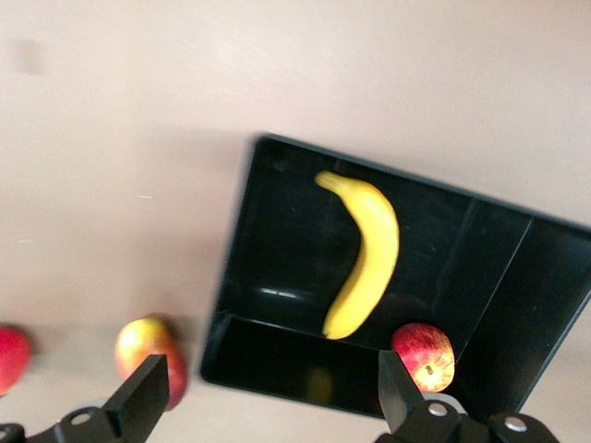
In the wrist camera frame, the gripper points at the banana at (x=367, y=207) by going up.
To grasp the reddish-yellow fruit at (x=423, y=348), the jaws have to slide right.
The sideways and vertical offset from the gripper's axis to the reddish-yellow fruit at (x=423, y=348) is 14.6 cm to the right and 9.1 cm down.
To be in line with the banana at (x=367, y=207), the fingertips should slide 7.7 cm to the right.
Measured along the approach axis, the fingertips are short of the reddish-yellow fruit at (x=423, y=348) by 21.7 cm.
